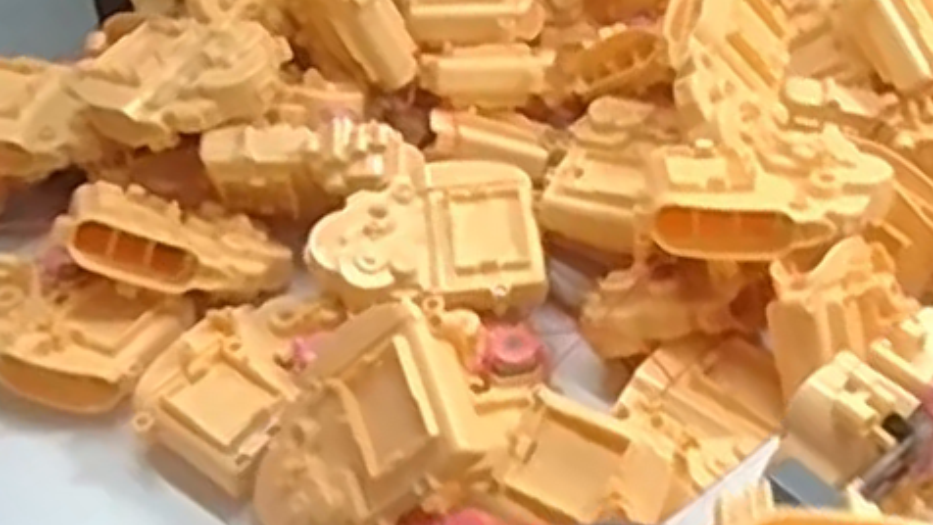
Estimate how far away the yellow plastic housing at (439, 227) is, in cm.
54.1
